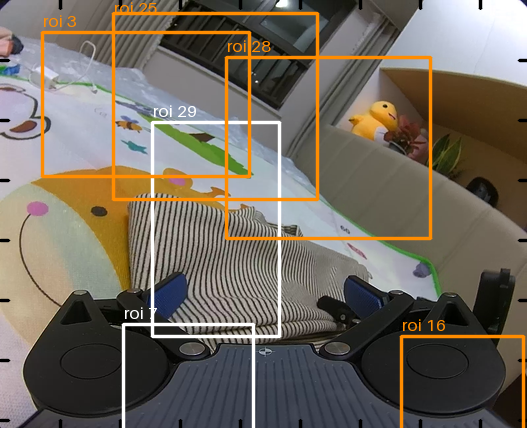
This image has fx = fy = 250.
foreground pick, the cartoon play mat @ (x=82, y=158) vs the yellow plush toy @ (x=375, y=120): The cartoon play mat
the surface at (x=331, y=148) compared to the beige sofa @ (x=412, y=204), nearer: The beige sofa @ (x=412, y=204)
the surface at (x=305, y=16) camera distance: 1687 mm
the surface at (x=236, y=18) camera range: 1617 mm
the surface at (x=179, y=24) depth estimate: 1558 mm
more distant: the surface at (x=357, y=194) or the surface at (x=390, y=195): The surface at (x=357, y=194)
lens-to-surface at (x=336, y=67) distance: 1900 mm
